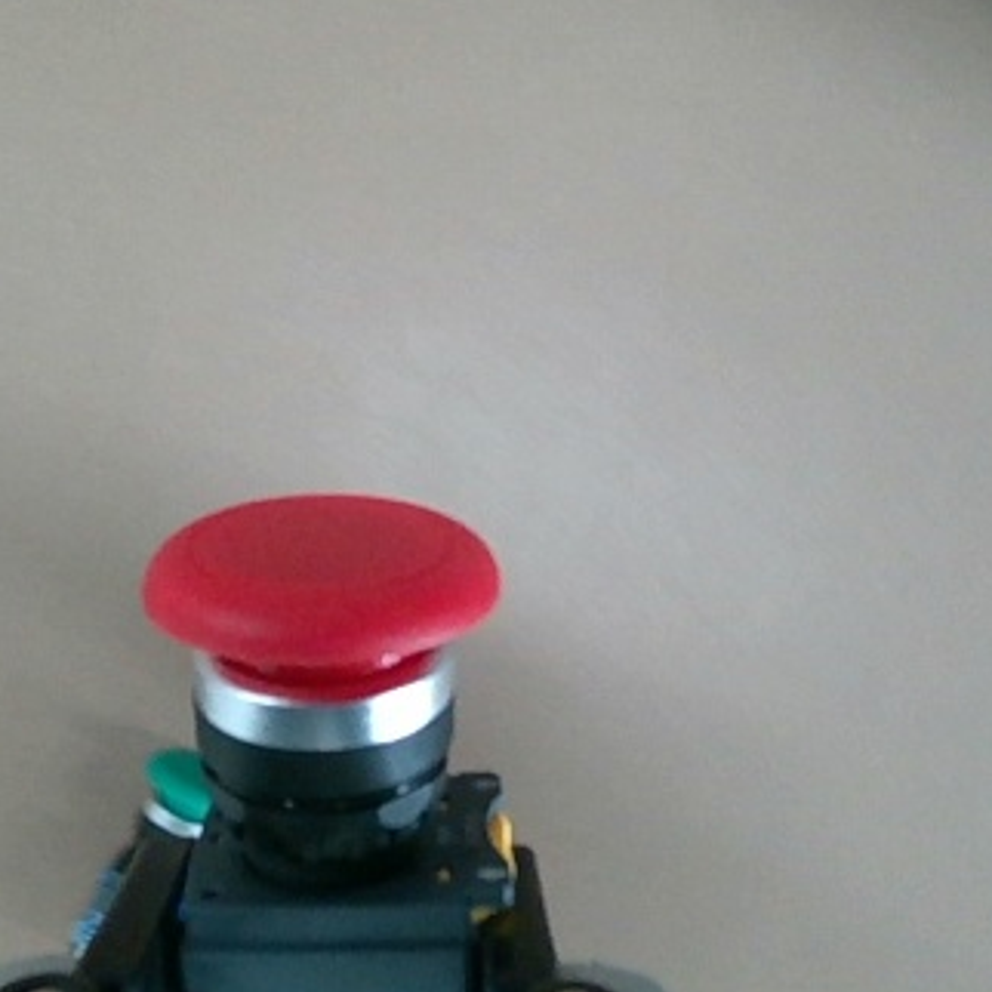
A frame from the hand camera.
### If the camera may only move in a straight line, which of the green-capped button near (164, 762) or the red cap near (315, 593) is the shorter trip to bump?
The red cap

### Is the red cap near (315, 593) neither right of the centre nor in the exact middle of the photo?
Yes

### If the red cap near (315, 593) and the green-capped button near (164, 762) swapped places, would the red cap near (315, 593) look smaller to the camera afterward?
Yes

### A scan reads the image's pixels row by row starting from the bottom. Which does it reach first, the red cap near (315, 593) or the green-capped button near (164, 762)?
The green-capped button

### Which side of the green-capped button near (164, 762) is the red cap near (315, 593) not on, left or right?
Left

